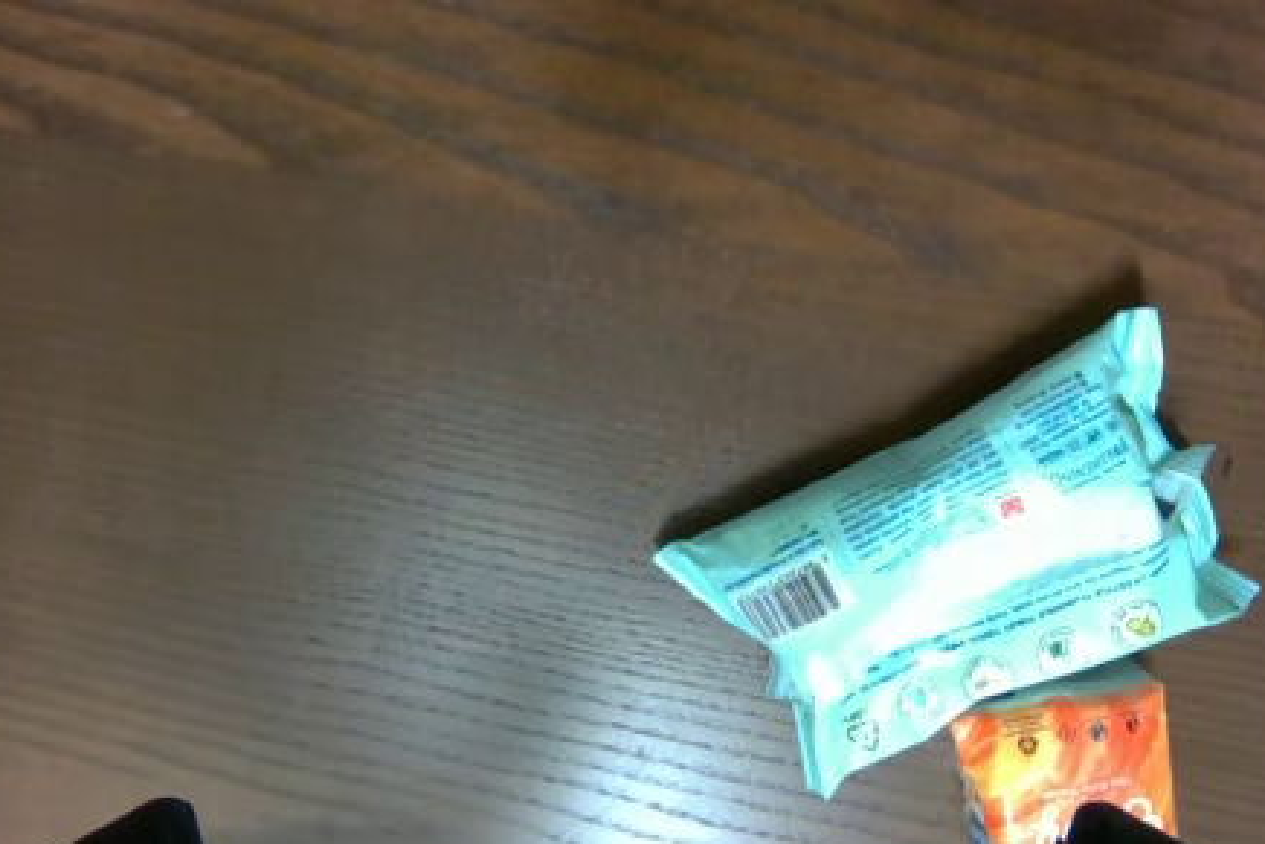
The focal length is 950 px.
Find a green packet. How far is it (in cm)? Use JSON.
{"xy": [990, 561], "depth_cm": 22.9}
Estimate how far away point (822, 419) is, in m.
0.25
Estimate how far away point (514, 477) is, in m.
0.25
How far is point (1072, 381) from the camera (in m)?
0.22
